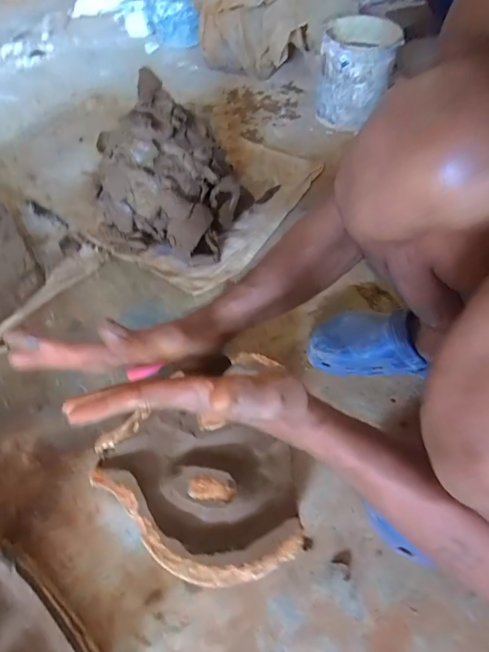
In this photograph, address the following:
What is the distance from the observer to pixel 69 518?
514mm

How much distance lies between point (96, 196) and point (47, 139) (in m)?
0.340

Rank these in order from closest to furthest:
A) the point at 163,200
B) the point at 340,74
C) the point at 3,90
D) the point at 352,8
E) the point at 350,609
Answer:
the point at 350,609 → the point at 163,200 → the point at 340,74 → the point at 352,8 → the point at 3,90

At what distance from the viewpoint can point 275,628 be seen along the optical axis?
17.31 inches

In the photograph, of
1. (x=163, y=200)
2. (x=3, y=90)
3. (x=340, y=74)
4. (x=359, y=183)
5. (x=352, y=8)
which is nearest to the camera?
(x=359, y=183)

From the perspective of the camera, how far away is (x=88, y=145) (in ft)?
3.108

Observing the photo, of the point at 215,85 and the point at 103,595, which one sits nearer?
the point at 103,595

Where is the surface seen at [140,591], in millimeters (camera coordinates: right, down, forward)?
(-125, 322, 462)

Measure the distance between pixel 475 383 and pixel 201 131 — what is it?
2.356 feet

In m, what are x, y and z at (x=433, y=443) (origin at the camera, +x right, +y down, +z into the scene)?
(0.097, 0.060, 0.194)

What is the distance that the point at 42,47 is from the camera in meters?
1.286

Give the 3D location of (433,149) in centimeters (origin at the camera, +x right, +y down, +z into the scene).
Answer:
(10.3, -9.6, 20.7)

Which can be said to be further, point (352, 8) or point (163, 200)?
point (352, 8)

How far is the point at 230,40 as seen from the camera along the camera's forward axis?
102.5 cm

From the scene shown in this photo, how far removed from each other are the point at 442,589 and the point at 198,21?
141.3 cm

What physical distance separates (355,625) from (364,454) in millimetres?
294

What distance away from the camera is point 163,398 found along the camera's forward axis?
0.891 feet

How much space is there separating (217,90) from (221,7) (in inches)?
7.18

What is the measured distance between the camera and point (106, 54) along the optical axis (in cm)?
124.3

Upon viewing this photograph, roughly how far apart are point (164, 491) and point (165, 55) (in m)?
1.305

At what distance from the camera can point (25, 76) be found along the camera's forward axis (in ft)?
3.913

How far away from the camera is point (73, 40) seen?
1.286 meters

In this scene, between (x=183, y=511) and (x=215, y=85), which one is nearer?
(x=183, y=511)
